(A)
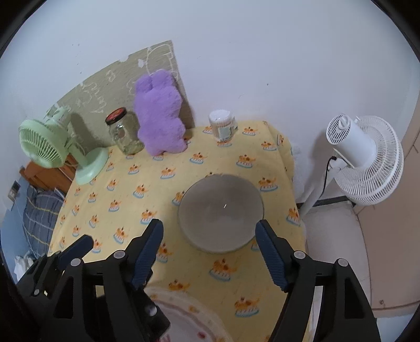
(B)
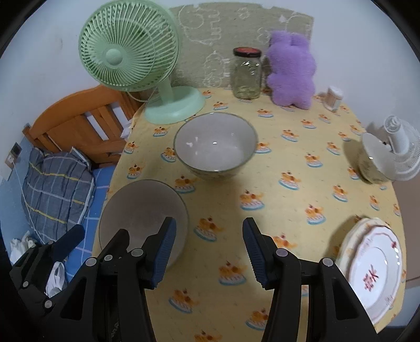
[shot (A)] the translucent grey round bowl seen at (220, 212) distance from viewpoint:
0.267 meters
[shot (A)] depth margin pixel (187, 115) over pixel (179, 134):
0.070 meters
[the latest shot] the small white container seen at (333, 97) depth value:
0.324 meters
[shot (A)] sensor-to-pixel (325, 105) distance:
0.378 meters
